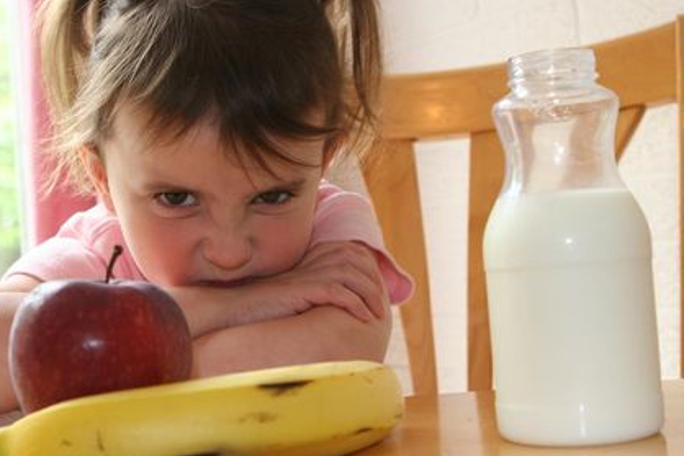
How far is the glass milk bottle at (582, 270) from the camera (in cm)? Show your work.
Edges: (552, 50), (583, 445)
Actual size ≈ 20.4 cm
Size in the image = √((583 - 552)² + (445 - 50)²) = 396 px
Focal length ≈ 1120 px
Distance = focal length · actual size / size in the image = 1120 · 20.4 / 396 = 57.7 cm
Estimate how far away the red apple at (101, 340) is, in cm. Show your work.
Edges: (9, 358), (186, 320)
Actual size ≈ 9.5 cm
Size in the image = √((186 - 9)² + (358 - 320)²) = 181 px
Distance = focal length · actual size / size in the image = 1120 · 9.5 / 181 = 58.8 cm
